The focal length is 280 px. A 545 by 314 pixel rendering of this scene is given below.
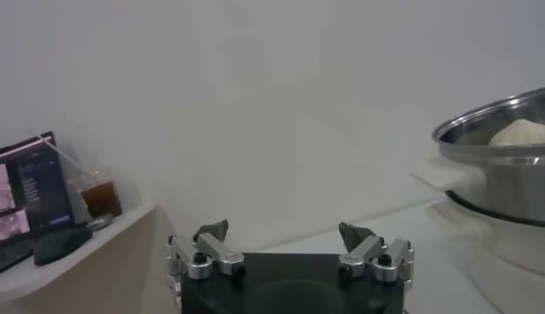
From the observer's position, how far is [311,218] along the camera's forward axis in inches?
27.68

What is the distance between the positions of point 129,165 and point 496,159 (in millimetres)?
746

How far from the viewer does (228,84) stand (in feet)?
2.164

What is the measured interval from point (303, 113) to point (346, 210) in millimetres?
259

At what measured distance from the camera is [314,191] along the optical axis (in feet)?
2.259

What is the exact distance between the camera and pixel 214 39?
643mm

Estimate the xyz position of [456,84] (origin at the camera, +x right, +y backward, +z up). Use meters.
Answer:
(0.400, -0.609, 0.162)

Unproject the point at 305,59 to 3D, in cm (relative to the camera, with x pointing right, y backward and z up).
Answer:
(7.1, -63.2, 22.3)

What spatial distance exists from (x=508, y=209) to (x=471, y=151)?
62mm

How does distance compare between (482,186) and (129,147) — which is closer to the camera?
(482,186)

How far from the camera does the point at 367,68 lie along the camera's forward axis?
24.52 inches

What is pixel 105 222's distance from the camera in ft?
1.998

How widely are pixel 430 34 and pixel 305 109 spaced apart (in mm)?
309

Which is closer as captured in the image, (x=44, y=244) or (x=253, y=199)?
(x=44, y=244)

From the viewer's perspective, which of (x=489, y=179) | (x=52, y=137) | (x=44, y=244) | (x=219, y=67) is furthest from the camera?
(x=52, y=137)

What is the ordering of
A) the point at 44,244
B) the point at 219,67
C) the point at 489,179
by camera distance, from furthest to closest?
the point at 219,67 > the point at 44,244 > the point at 489,179

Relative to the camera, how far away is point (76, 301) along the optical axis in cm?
83.0

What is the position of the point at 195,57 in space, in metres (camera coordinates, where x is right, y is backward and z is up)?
(-0.184, -0.655, 0.235)

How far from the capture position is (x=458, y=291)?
0.384m

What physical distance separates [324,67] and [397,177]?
308mm

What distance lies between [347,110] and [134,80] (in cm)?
51.8

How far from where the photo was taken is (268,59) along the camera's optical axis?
0.640 m

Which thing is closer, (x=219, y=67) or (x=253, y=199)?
(x=219, y=67)
